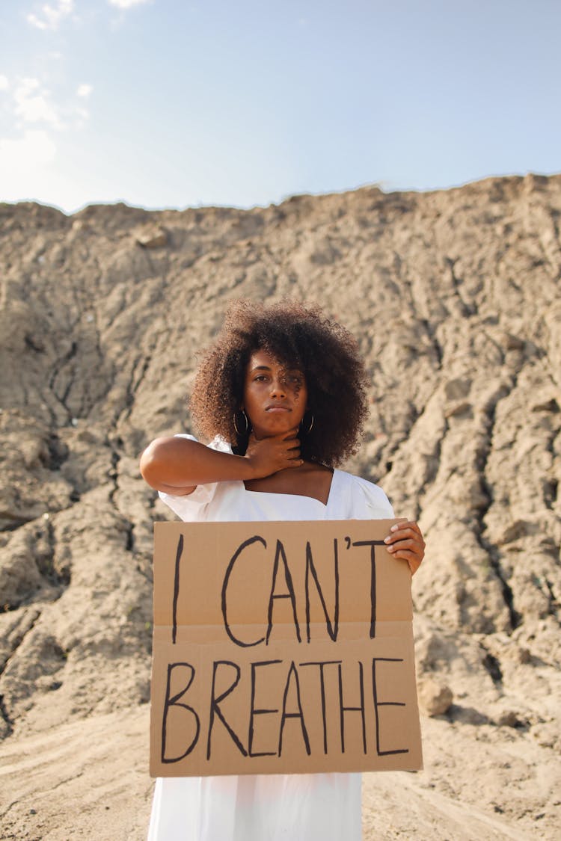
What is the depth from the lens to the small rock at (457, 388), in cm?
821.9
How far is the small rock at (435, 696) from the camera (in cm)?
471.9
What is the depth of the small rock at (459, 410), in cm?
796.1
